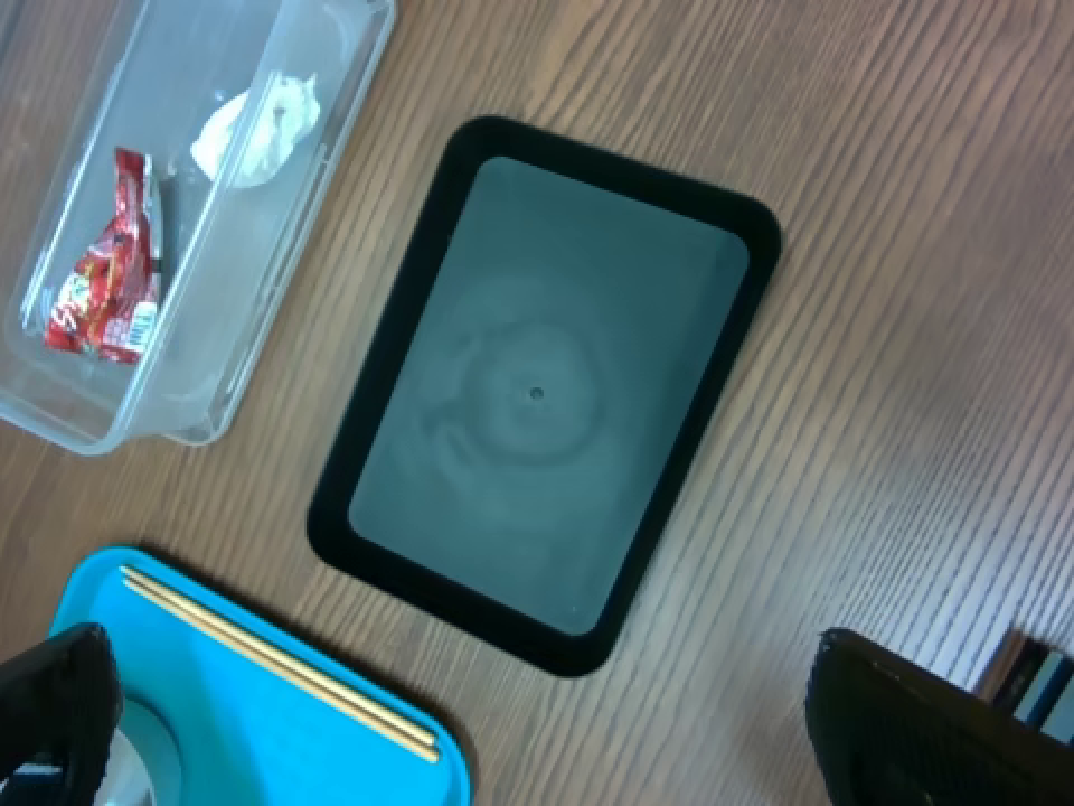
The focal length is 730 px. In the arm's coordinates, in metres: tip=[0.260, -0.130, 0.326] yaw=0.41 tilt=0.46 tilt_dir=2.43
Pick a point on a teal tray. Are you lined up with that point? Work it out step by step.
Teal tray: at (274, 748)
Where the gripper would land: (583, 453)
Gap right in the picture ≈ -0.195 m
Gap up in the picture ≈ -0.199 m
Picture right, in the arm's axes = (cos(yaw), sin(yaw)) = (cos(0.41), sin(0.41)) = (0.917, 0.399)
Picture up, in the arm's axes = (-sin(yaw), cos(yaw)) = (-0.399, 0.917)
Move = gap right × picture right + gap up × picture up = -0.195 × (0.917, 0.399) + (-0.199) × (-0.399, 0.917) = (-0.099, -0.260) m
Goal = tip + move = (0.260, -0.130) + (-0.099, -0.260) = (0.161, -0.390) m
Length of the move = √((-0.099)² + (-0.260)²) = 0.278 m
Lined up (within 0.02 m)? 0.278 ≥ 0.02, so no
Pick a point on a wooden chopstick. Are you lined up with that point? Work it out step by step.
Wooden chopstick: at (309, 679)
Where the gripper would land: (583, 453)
Gap right in the picture ≈ -0.168 m
Gap up in the picture ≈ -0.147 m
Picture right, in the arm's axes = (cos(yaw), sin(yaw)) = (cos(0.41), sin(0.41)) = (0.917, 0.399)
Picture up, in the arm's axes = (-sin(yaw), cos(yaw)) = (-0.399, 0.917)
Move = gap right × picture right + gap up × picture up = -0.168 × (0.917, 0.399) + (-0.147) × (-0.399, 0.917) = (-0.095, -0.202) m
Goal = tip + move = (0.260, -0.130) + (-0.095, -0.202) = (0.165, -0.332) m
Length of the move = √((-0.095)² + (-0.202)²) = 0.223 m
Lined up (within 0.02 m)? 0.223 ≥ 0.02, so no
